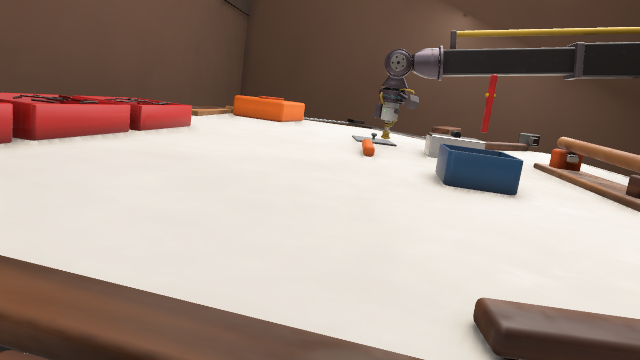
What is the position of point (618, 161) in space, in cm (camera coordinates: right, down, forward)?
(49.5, -3.1, 79.2)

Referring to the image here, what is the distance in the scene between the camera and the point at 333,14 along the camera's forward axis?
256.4cm

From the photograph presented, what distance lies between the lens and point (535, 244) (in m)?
0.398

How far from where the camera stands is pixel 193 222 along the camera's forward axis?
331 mm

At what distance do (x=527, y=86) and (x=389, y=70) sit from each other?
162.2 cm

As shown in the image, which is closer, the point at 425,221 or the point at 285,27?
the point at 425,221

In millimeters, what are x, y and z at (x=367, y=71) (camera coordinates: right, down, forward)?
(257, -587, 2583)

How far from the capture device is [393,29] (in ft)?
8.307

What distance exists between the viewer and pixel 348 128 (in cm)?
178.5

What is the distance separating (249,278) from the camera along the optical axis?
246 millimetres

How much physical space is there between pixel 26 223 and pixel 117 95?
1.326 metres

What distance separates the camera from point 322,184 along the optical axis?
0.545 metres

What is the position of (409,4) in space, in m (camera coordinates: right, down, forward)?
(0.469, -0.920, 2.502)

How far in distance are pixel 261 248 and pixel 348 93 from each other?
7.822 feet

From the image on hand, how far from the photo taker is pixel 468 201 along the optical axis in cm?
56.1

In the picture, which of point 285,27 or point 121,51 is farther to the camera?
point 285,27

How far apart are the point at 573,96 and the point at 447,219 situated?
2377 mm

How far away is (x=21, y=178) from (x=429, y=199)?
39.8 cm

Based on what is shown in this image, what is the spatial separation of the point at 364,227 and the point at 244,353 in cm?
23.7

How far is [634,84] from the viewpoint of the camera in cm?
240.7

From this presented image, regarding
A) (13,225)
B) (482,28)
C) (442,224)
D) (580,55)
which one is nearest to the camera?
(13,225)

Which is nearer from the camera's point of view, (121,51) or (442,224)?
(442,224)

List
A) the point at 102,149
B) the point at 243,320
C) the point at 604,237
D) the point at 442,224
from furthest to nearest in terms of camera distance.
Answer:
the point at 102,149
the point at 604,237
the point at 442,224
the point at 243,320
